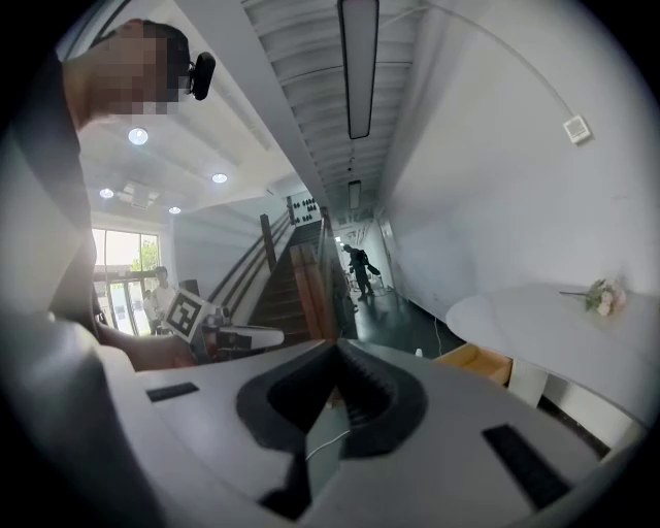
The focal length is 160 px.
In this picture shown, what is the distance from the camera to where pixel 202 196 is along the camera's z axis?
522.5 centimetres

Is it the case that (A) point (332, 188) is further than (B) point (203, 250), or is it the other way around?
(A) point (332, 188)

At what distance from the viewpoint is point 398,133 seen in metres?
1.51

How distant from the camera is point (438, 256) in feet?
5.04

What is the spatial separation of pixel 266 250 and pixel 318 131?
2.53 meters

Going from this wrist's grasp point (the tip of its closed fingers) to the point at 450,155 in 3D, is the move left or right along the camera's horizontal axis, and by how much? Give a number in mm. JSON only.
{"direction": "right", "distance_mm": 906}

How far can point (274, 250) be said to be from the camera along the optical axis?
11.662 ft

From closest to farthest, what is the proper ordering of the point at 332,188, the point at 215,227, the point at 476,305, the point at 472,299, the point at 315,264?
the point at 476,305
the point at 472,299
the point at 315,264
the point at 215,227
the point at 332,188

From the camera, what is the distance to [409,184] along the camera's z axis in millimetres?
1751

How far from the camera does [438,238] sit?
1458mm

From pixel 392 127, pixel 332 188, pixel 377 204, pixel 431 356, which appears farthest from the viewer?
pixel 377 204

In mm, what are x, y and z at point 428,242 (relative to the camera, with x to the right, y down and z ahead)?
(1140, -231, 1705)

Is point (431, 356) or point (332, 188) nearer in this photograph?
point (431, 356)

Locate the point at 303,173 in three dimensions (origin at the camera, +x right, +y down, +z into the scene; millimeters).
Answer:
(-411, -1204, 1937)

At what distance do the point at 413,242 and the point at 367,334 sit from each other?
1552mm

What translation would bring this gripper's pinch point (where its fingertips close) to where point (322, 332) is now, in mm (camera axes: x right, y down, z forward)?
(-76, 453, 950)

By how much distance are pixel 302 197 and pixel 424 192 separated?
6.73m

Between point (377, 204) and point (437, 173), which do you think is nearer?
point (437, 173)

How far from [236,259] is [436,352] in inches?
117.24

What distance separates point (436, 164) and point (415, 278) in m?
1.80

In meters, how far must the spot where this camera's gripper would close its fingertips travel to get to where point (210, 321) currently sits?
0.21

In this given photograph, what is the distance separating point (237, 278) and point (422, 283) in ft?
9.25

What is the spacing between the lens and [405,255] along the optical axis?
2.63m

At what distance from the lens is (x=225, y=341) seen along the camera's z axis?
198 mm

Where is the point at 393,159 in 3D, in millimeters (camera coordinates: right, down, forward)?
(869, -1501, 1954)

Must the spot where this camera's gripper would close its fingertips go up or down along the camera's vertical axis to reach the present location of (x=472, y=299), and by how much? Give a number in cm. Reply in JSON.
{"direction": "down", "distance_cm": 14.1}

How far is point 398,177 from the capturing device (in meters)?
2.02
